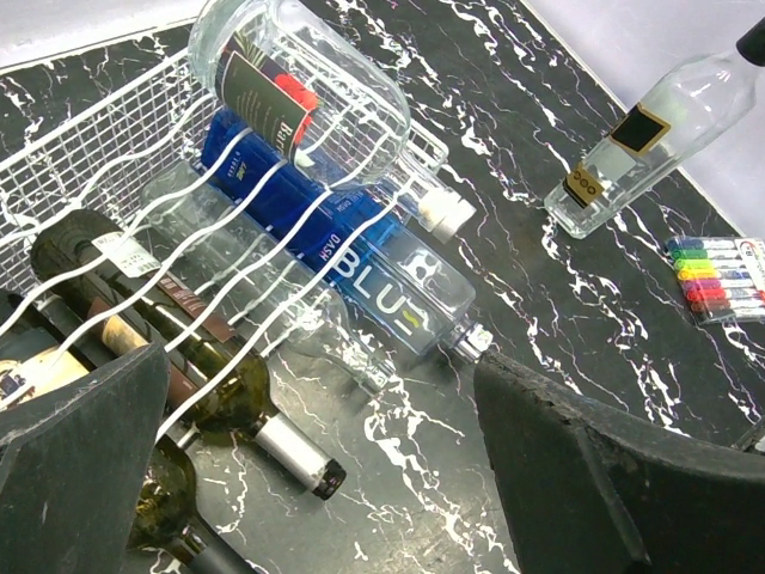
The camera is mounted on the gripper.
(1) one word, left or right: which side of the blue bottle near x=392, y=274 is the dark wine bottle near x=171, y=526 on in the picture?
Solution: left
(2) Would moving the gripper ahead by 500 mm carry its fingertips past the blue bottle near x=392, y=274?
Solution: Yes
(3) Tell me if the blue bottle near x=392, y=274 is up or down from the dark wine bottle near x=171, y=526 in this photo.
Solution: up
